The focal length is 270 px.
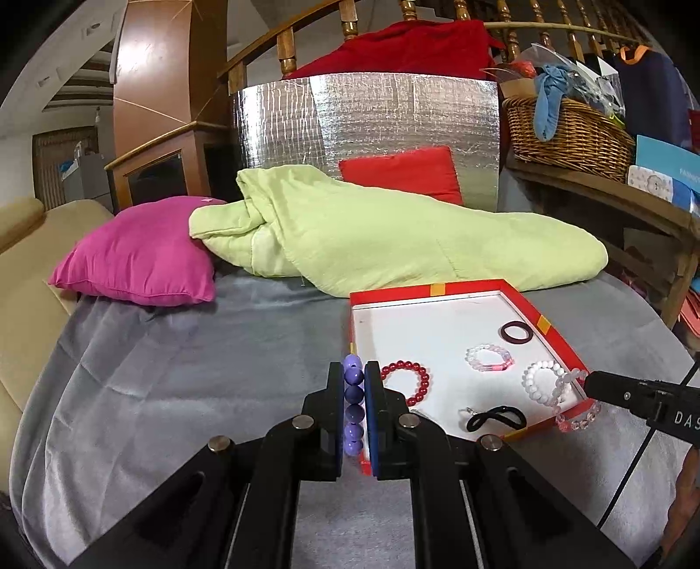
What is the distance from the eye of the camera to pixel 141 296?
0.39 meters

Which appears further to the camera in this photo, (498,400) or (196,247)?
(196,247)

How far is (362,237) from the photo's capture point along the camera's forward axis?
0.41 m

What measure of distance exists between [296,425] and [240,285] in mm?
453

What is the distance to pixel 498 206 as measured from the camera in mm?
973

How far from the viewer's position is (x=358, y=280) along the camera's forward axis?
436mm

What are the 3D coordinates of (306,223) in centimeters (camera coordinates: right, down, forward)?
(-6.9, -12.1, 40.8)

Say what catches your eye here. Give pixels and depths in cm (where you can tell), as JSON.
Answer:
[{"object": "beige sofa", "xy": [26, 272]}, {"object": "magenta pillow", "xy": [140, 254], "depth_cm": 38.8}, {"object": "green quilt", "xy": [372, 237], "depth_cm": 41.3}, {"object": "silver foil panel", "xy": [363, 127], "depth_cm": 82.3}, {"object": "black hair tie", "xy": [498, 415]}, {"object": "red box lid", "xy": [555, 340], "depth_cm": 27.3}]

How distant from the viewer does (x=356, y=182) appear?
0.88m

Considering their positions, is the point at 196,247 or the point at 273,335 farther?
the point at 196,247

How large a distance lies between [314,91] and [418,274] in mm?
806

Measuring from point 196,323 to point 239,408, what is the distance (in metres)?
0.25

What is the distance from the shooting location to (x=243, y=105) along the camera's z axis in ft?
2.47

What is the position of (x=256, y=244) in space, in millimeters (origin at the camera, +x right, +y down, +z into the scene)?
(-157, -94, 424)

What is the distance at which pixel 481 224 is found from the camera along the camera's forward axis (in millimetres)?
434

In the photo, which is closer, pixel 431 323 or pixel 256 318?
pixel 431 323

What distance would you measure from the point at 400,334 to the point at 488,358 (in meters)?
0.12

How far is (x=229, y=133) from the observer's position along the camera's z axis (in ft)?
2.67
